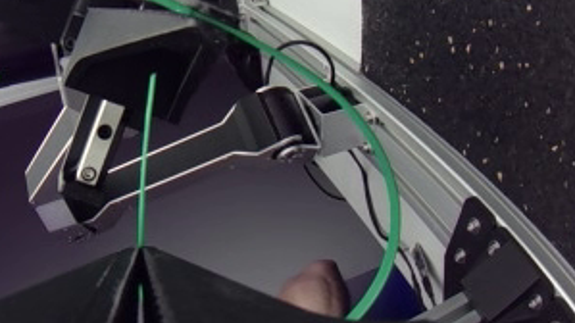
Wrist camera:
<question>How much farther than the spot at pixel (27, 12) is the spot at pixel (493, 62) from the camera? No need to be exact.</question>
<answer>About 17 centimetres.</answer>
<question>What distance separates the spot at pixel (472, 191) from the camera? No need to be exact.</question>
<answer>About 36 centimetres.</answer>
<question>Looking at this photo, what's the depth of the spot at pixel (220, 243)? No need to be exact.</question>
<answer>About 150 centimetres.</answer>
